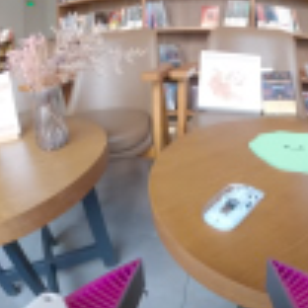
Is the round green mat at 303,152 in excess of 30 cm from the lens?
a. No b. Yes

b

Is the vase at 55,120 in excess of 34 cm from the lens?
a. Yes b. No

a

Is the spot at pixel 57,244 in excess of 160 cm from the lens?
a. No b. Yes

a

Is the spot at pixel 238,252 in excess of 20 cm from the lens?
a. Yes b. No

a

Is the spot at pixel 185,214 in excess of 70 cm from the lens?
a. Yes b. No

b

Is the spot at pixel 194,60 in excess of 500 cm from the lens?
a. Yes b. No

b

